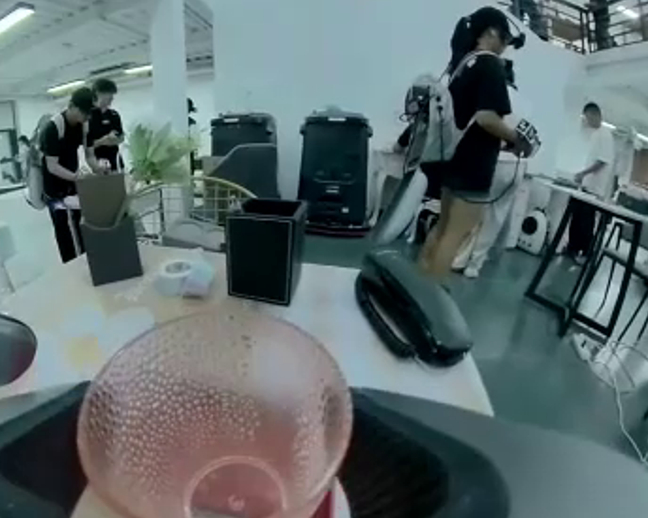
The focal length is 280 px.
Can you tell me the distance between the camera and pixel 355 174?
2.403 m

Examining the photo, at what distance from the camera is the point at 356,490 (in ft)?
0.252

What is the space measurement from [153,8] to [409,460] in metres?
2.920

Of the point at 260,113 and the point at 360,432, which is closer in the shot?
the point at 360,432

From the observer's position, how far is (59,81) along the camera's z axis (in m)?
2.795

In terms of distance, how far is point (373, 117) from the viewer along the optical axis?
280.0cm

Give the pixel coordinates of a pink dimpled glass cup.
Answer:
(215,422)

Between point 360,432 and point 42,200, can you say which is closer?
point 360,432

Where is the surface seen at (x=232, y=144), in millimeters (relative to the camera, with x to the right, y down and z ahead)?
(-734, -996, 2239)

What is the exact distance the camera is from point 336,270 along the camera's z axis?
466mm

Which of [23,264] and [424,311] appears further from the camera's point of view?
[23,264]

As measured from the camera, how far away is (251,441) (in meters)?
0.082

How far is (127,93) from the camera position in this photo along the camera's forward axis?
3.346 meters

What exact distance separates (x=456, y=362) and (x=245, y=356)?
27.2 cm

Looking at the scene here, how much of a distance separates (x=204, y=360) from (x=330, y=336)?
245mm

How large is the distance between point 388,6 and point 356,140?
1.633 m

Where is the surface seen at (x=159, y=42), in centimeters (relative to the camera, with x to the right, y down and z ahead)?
(-120.6, -182.0, 169.1)

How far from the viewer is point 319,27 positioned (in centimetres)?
242.5
